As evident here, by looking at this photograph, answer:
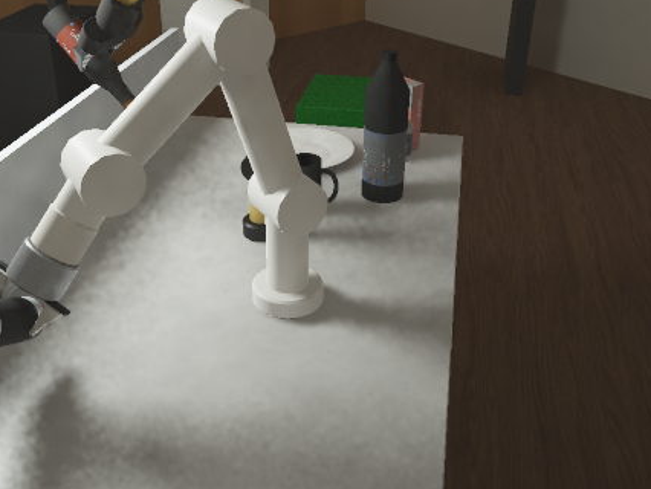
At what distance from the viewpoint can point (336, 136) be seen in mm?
1837

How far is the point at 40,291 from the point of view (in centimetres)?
97.4

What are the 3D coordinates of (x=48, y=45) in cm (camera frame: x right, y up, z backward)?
(-93.7, 67.3, -245.0)

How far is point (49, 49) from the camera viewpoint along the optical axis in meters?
2.457

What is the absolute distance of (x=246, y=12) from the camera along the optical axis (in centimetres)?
94.3

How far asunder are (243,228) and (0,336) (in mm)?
580

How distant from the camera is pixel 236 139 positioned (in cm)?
185.9

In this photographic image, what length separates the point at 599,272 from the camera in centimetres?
267.3

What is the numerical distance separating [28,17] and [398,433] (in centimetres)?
227.5

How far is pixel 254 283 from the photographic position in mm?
1253

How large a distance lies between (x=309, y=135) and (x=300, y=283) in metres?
0.712

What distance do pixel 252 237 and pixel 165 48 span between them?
67.2cm

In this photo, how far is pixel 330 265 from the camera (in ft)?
4.497

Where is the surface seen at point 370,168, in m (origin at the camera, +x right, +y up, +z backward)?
(0.092, 0.155, -1.551)

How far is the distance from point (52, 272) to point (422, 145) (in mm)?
1087

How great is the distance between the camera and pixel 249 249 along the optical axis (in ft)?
4.626

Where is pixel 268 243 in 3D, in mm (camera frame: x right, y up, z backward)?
(-92, 1, -1201)
